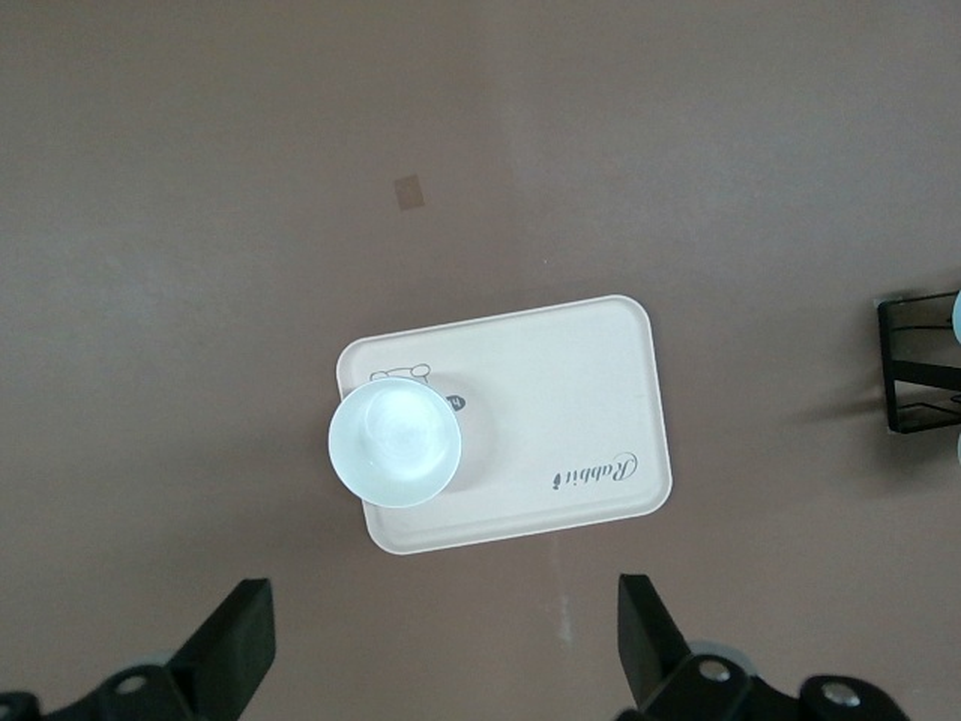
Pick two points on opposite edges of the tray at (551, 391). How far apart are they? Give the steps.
Actual size ≈ 22.0 cm
Opposite edges: (487, 317), (525, 533)
Size in the image = √((525 - 487)² + (533 - 317)²) = 219 px
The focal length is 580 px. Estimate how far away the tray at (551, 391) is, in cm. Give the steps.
Distance from the camera = focal length · actual size / size in the image = 580 · 22.0 / 219 = 58.3 cm
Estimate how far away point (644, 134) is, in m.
0.545
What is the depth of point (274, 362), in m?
0.571
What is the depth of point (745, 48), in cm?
53.6
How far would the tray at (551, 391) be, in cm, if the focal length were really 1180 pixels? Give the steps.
Distance from the camera = focal length · actual size / size in the image = 1180 · 22.0 / 219 = 118.5 cm
